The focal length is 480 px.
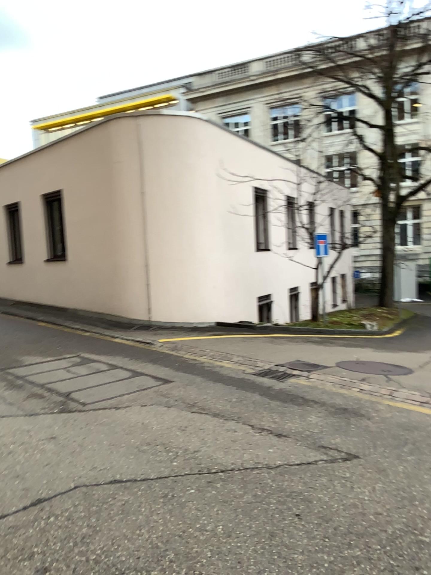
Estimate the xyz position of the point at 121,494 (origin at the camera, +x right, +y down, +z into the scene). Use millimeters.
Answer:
(-597, 1362, 3041)

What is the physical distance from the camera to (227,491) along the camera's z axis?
3.07 m

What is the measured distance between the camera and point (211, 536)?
2600mm

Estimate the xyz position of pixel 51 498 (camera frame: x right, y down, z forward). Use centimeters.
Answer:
(-102, 137, 299)

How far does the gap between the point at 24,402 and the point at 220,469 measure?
2580 millimetres

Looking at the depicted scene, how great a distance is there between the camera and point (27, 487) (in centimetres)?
314

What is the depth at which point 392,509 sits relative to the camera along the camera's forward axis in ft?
9.27

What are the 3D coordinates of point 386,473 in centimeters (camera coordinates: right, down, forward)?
(118, 133, 327)

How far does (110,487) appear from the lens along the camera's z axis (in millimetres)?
3129

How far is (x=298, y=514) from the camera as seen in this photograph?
280 centimetres

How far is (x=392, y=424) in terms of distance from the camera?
425cm

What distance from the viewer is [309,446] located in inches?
149

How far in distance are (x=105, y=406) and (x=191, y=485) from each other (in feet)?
6.40

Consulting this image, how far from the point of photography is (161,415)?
455cm
